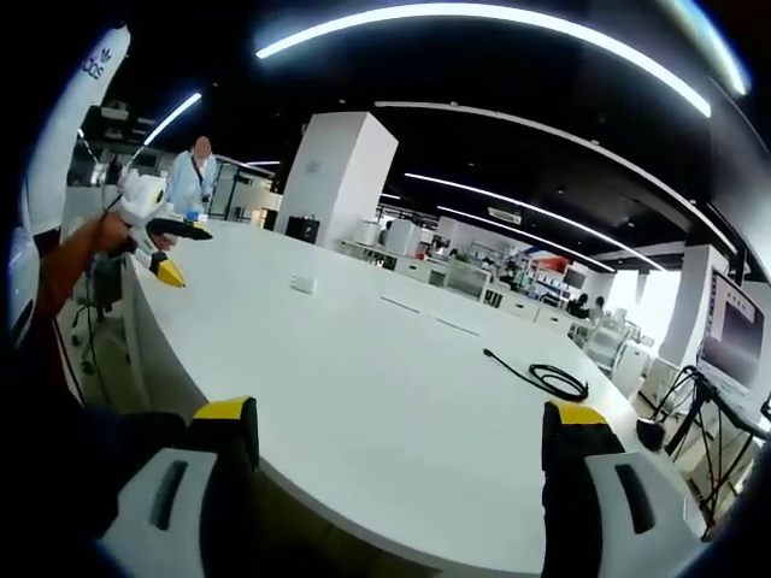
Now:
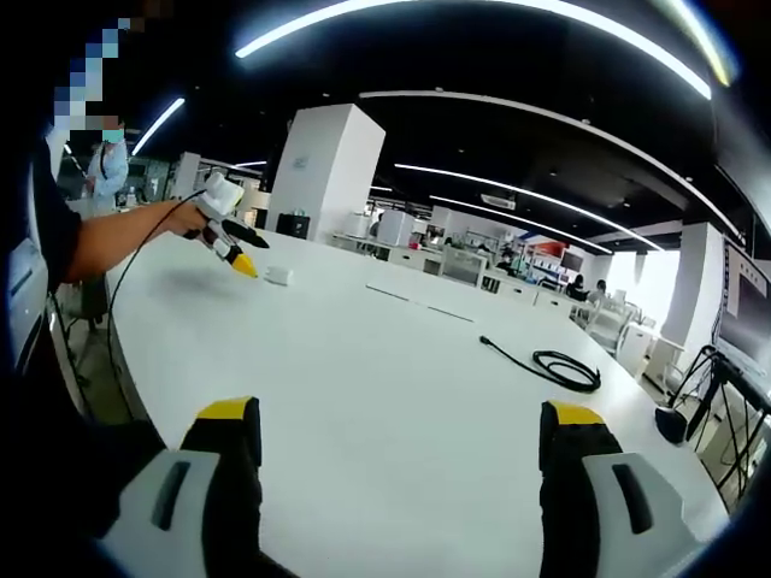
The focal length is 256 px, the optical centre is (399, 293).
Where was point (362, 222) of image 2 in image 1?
[371, 229]
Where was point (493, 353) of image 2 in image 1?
[495, 365]
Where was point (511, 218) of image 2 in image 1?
[516, 232]
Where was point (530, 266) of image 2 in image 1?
[533, 281]
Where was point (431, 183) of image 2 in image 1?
[440, 194]
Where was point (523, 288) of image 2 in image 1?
[525, 303]
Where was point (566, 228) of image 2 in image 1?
[571, 244]
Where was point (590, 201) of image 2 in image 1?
[595, 219]
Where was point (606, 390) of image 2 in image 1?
[593, 401]
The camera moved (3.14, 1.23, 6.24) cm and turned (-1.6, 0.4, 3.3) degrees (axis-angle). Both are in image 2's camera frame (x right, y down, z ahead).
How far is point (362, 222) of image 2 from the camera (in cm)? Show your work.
In image 1: (371, 229)
Lens distortion: small
With the camera's turn undone = (371, 229) rotated by (1.6, -0.4, -3.3) degrees = (365, 223)
Disparity in x = 365 - 362 = 3 px, too small to triangulate
Depth ≈ 294.6 cm
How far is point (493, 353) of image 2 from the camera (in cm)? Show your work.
In image 1: (495, 365)
Lens distortion: too large to triangulate
Depth ≈ 41.5 cm
